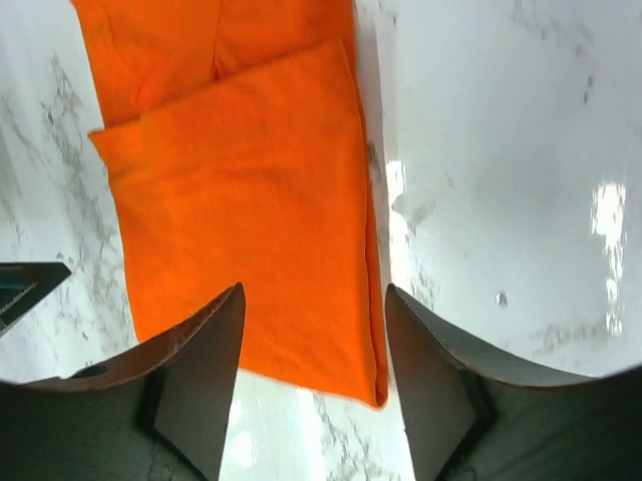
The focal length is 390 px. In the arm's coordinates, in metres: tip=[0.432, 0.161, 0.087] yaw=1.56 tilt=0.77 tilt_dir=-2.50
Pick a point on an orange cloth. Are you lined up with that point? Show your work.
Orange cloth: at (239, 179)
Spot straight below the gripper: (385, 246)
Error right in the image ≈ -0.087 m
Error up in the image ≈ 0.032 m
Image right, in the arm's axes = (cos(yaw), sin(yaw)) = (cos(1.56), sin(1.56)) = (0.011, 1.000)
Image up, in the arm's axes = (-sin(yaw), cos(yaw)) = (-1.000, 0.011)
Move = error right × image right + error up × image up = -0.087 × (0.011, 1.000) + 0.032 × (-1.000, 0.011) = (-0.033, -0.087) m
Target = tip + move = (0.432, 0.161) + (-0.033, -0.087) = (0.399, 0.074) m
Distance to move = √((-0.033)² + (-0.087)²) = 0.093 m
Lined up (within 0.02 m)? 0.093 ≥ 0.02, so no
